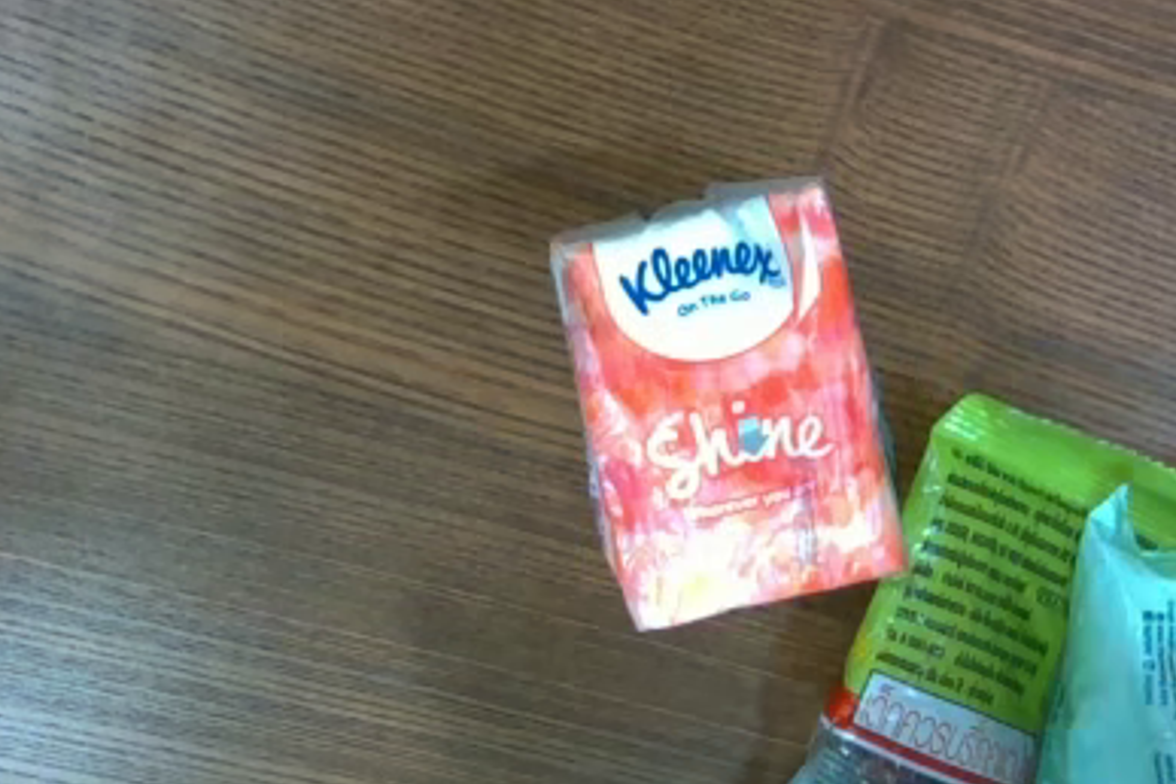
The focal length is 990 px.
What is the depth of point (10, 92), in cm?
19.2
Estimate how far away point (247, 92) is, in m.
0.194
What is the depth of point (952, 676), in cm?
20.3
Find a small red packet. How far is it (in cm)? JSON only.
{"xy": [742, 496], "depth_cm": 18.0}
